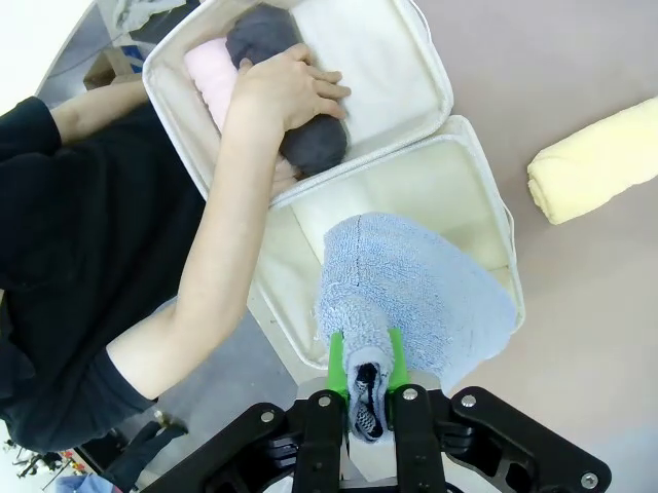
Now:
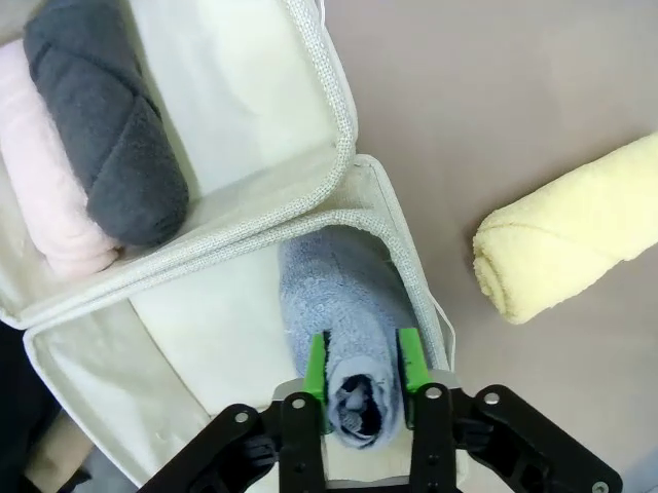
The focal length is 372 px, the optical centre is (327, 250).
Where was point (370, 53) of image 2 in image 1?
[457, 52]
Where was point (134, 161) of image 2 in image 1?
[317, 118]
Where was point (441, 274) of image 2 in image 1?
[512, 197]
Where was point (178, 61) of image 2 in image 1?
[334, 56]
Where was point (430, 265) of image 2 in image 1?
[504, 190]
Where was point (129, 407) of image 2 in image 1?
[293, 289]
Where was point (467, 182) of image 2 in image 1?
[525, 133]
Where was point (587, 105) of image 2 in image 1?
[606, 79]
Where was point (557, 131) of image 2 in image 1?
[585, 98]
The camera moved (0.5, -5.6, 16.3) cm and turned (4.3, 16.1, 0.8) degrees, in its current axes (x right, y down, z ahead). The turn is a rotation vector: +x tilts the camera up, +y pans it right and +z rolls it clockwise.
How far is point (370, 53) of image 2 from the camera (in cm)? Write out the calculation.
Match in image 1: (457, 52)
Lens distortion: too large to triangulate
Depth by eye ≈ 24.5 cm
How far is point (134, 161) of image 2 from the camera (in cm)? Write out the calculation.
Match in image 1: (317, 118)
Lens distortion: too large to triangulate
Depth by eye ≈ 21.8 cm
